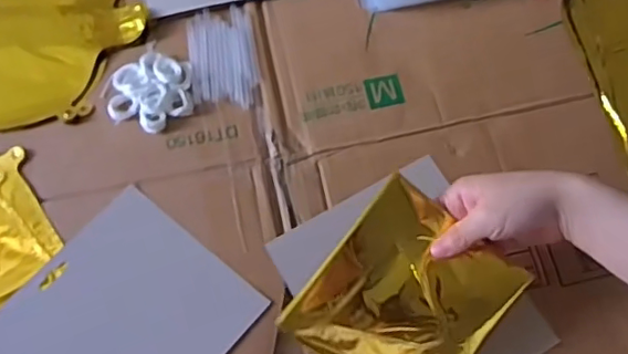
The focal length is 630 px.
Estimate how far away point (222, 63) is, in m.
0.60
